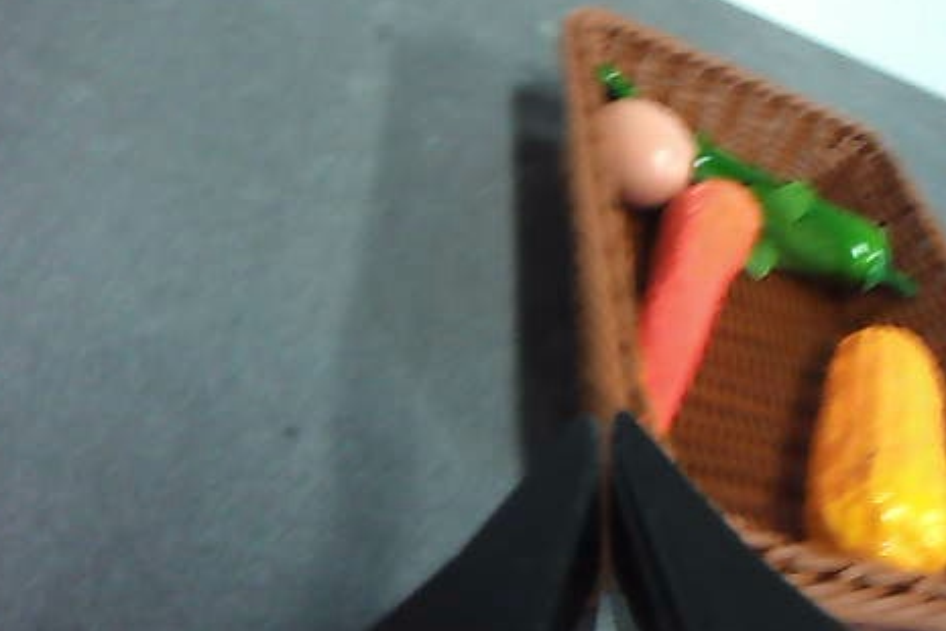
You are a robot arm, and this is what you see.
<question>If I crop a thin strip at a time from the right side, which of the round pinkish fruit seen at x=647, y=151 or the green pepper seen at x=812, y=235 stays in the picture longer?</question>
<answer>the round pinkish fruit</answer>
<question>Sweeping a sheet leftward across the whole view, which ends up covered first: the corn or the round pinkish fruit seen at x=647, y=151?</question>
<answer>the corn</answer>
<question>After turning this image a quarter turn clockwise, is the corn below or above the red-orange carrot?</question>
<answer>below</answer>
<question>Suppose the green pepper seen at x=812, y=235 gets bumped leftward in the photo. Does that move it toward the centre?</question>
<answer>yes</answer>
